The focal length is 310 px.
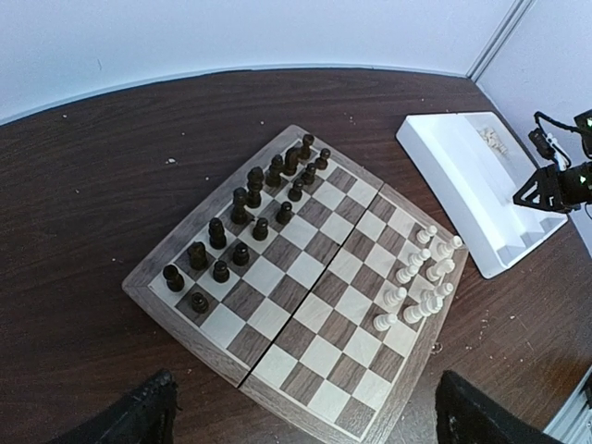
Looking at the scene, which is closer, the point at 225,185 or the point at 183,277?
the point at 183,277

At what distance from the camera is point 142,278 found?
262 mm

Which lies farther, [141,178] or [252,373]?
[141,178]

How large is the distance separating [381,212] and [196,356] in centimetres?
25.3

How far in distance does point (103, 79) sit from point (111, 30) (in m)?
0.089

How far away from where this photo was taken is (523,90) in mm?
603

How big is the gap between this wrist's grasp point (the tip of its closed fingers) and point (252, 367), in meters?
0.175

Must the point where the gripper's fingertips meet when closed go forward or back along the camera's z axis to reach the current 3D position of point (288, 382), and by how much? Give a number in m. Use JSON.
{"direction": "forward", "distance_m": 0.156}

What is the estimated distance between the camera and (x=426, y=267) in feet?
1.111

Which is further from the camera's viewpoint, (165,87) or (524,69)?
(524,69)

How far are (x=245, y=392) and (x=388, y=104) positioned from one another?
500mm

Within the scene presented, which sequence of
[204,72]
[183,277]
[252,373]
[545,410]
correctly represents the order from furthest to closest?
[204,72] → [545,410] → [183,277] → [252,373]

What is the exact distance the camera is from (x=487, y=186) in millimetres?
468

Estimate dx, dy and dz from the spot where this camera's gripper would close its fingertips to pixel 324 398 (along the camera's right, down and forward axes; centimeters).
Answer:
(1.6, 9.5, 15.6)

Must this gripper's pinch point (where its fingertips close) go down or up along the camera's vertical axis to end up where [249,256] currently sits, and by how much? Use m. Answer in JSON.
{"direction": "up", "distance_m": 0.029}

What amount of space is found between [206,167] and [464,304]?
36.7cm

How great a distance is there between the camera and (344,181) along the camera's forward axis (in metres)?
0.367

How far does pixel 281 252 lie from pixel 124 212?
186 mm

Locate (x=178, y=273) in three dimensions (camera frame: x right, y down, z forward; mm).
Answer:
(-107, 36, 248)

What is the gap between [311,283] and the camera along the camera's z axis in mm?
298

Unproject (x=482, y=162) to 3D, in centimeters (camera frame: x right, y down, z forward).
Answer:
(32.3, -12.5, 49.4)

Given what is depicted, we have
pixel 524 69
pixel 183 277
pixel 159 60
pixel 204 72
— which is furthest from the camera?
pixel 524 69

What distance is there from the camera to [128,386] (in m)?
0.234

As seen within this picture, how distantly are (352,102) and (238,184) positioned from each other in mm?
274

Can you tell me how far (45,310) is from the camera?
24.0 cm

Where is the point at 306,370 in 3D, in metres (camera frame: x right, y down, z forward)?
(0.002, 0.124, 0.258)

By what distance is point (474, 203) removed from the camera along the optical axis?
440 millimetres
